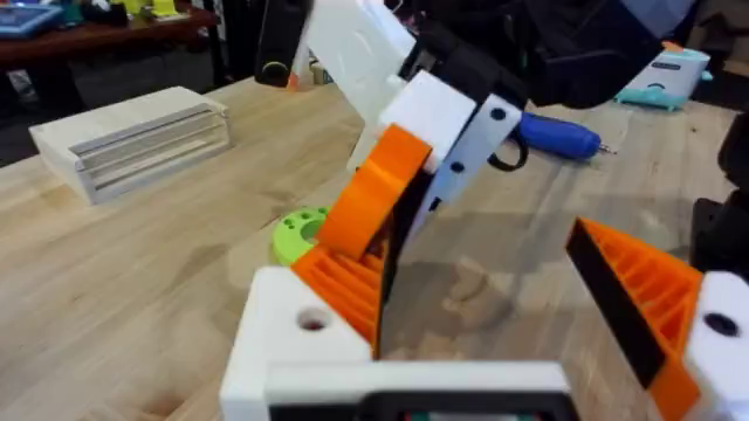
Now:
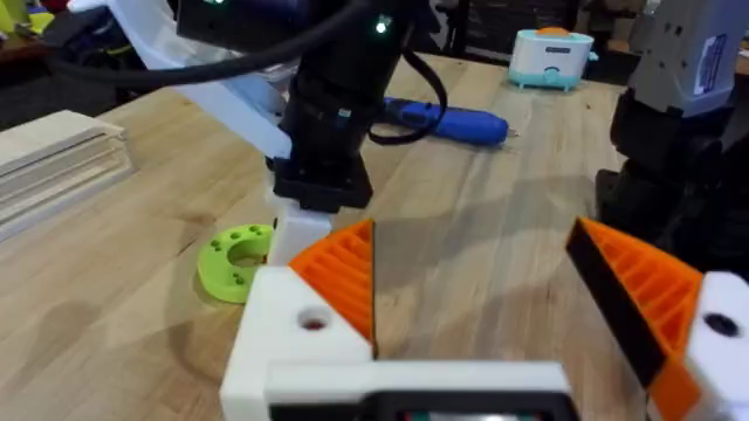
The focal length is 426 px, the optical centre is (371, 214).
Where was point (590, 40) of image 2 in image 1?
[705, 58]
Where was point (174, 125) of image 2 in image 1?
[269, 109]
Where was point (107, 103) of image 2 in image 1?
[210, 84]
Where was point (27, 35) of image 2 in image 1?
[149, 17]
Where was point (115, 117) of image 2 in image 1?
[219, 96]
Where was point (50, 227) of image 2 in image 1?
[157, 188]
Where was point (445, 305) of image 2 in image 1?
[512, 313]
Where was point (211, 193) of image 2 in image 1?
[296, 175]
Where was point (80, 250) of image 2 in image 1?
[179, 212]
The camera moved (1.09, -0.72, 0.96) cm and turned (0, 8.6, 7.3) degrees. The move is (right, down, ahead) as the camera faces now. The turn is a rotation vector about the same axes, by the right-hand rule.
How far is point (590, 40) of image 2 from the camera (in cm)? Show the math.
Same point in image 1: (705, 58)
Lens distortion: small
Corrected for the turn = (705, 58) rotated by (0, -8.6, -7.3) degrees = (593, 39)
Shift in x = 593 − 590 = 3 px, too small to triangulate
Depth by eye ≈ 75.4 cm
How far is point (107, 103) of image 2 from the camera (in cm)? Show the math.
Same point in image 1: (210, 84)
Lens distortion: small
Corrected for the turn = (210, 84) rotated by (0, -8.6, -7.3) degrees = (115, 102)
Shift in x = 115 − 107 = 8 px, too small to triangulate
Depth by eye ≈ 265.6 cm
